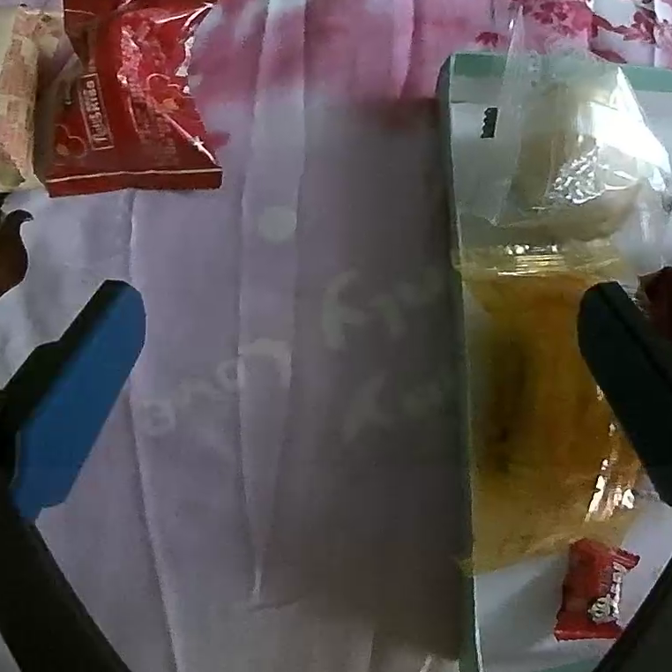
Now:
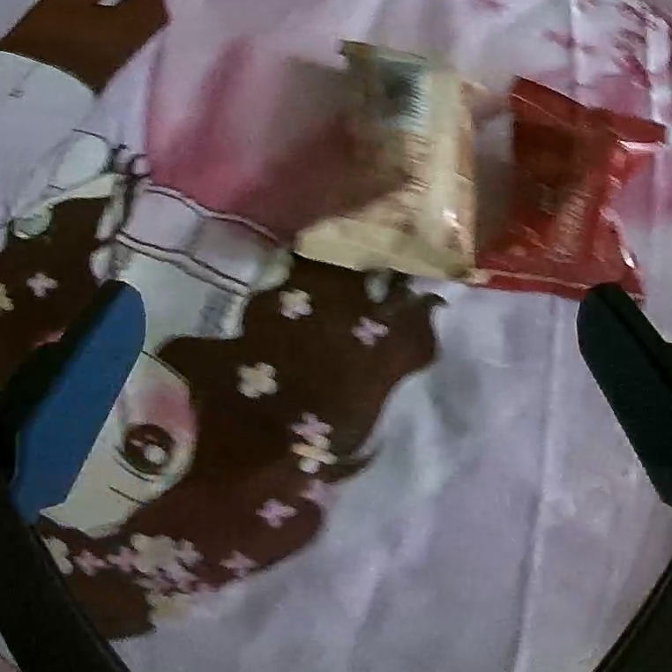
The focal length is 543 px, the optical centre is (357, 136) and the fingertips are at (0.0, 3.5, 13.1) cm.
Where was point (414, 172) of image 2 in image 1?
out of view
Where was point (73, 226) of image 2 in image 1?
out of view
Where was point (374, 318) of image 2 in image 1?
out of view
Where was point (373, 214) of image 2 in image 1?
out of view
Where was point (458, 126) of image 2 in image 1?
[8, 53]
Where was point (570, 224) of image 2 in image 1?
[93, 110]
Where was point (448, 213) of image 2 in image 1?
out of view
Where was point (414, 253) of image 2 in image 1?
out of view
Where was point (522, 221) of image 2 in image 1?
[60, 120]
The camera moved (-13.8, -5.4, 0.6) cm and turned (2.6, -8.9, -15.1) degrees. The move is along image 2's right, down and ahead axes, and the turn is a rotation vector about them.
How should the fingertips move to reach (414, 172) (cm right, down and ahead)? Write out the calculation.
Same point in image 1: out of view, so can't triangulate
Depth ≈ 18.1 cm
Right of the camera = (x − centre x) × depth / focal length = (414 − 357) × 18.1 / 543 = 1.9 cm
Down from the camera = (y − centre y) × depth / focal length = (172 − 136) × 18.1 / 543 = 1.2 cm
Offset = (right, down, depth) − fingertips = (1.9, 1.2, 18.1) − (0.0, 3.5, 13.1) = (1.9, -2.3, 5.0) cm
Between the fingers? no
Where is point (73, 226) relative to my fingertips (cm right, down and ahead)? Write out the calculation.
Same point in image 1: out of view, so can't triangulate
Depth ≈ 19.4 cm
Right of the camera ≈ -11.4 cm
Down from the camera ≈ 3.6 cm
Offset = (right, down, depth) − fingertips = (-11.4, 3.6, 19.4) − (0.0, 3.5, 13.1) = (-11.4, 0.1, 6.3) cm
Between the fingers? no
